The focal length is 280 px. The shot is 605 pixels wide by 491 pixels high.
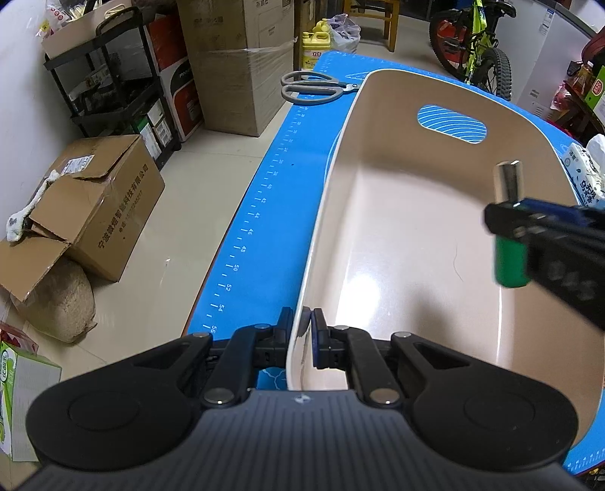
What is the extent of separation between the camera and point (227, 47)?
713 millimetres

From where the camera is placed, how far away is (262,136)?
103.1 centimetres

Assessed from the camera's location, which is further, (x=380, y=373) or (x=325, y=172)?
(x=325, y=172)

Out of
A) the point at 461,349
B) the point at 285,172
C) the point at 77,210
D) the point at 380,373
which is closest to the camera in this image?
the point at 380,373

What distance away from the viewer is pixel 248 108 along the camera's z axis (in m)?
0.921

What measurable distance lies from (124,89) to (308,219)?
36.75 inches

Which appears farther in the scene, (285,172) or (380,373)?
(285,172)

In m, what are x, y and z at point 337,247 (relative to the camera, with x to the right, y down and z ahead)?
(0.030, 0.001, 0.253)

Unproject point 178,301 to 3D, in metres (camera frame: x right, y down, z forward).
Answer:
(-0.343, 0.149, 0.710)

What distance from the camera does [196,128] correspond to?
1058 mm

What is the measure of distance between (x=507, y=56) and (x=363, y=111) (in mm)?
1772

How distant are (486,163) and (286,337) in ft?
0.998

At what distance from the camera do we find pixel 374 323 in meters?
0.230

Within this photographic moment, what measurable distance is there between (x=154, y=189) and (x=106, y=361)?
22.68 inches

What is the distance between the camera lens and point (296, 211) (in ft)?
0.958

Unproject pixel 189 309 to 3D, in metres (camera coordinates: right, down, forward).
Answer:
(-0.307, 0.167, 0.702)

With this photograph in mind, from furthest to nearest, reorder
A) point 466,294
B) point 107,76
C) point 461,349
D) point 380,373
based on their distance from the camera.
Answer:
1. point 107,76
2. point 466,294
3. point 461,349
4. point 380,373

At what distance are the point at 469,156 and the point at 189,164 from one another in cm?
95.1

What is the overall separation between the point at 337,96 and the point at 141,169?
66.5 cm

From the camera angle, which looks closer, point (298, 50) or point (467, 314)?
point (467, 314)

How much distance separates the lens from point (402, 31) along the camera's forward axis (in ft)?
6.035

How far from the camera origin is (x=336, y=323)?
22.9cm

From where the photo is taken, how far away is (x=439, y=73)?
4.650 feet
